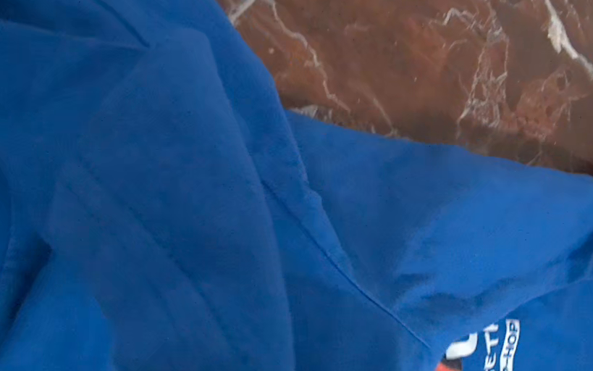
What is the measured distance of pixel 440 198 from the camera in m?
0.27

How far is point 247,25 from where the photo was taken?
236mm

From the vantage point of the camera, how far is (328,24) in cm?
26.1

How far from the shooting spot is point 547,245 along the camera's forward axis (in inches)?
12.89

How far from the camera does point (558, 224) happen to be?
326 millimetres

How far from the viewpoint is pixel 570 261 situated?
35.3 cm

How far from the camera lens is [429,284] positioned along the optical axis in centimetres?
26.9

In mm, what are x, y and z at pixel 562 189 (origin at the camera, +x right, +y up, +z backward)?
(173, -2, -323)

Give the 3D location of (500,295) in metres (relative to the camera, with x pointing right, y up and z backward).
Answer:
(0.126, -0.064, -0.309)

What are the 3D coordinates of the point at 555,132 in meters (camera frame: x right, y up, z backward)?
(0.189, 0.037, -0.361)

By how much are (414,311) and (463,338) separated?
0.06 meters

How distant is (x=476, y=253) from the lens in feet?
0.95

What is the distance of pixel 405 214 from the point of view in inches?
10.26

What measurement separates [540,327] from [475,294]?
0.265ft
